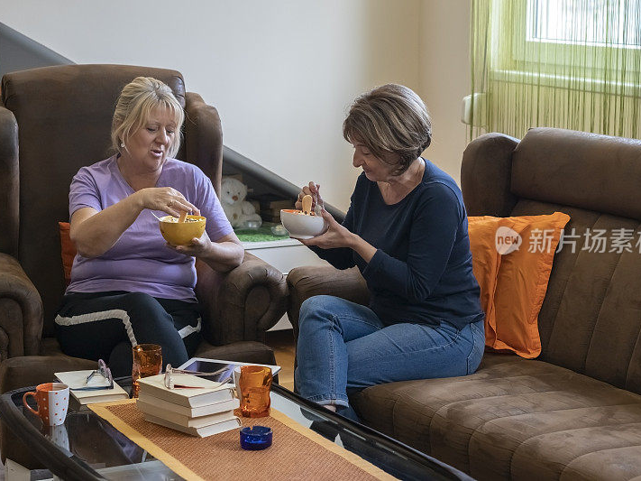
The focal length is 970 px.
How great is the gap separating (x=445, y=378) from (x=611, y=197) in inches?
26.6

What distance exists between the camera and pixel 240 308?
2.77 metres

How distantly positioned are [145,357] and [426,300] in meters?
0.78

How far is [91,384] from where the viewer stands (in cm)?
211

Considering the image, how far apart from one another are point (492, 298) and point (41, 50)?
2134mm

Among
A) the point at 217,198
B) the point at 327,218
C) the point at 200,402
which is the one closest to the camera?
the point at 200,402

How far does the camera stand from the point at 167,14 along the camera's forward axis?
4.04 m

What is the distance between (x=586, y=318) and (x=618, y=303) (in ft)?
0.35

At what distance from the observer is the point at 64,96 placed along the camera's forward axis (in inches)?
119

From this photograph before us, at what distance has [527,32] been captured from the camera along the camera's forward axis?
3.77 meters

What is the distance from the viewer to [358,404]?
96.7 inches

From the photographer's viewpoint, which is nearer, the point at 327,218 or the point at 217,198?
the point at 327,218

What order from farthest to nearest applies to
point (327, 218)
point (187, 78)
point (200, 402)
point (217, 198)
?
point (187, 78), point (217, 198), point (327, 218), point (200, 402)

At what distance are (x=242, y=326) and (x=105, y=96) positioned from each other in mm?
880

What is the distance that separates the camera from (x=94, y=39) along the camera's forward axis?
3930mm

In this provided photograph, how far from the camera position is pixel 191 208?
2.51 meters

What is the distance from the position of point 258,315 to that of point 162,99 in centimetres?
67

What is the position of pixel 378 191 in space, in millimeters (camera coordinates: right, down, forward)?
(158, -133, 2648)

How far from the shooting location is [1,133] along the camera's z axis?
285cm

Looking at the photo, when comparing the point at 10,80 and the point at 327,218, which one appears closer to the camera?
the point at 327,218

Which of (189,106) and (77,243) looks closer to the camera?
(77,243)

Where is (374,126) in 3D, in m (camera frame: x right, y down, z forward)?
(0.14, -0.28, 2.43)

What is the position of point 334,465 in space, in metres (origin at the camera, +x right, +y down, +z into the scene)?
(0.02, 0.40, 1.73)
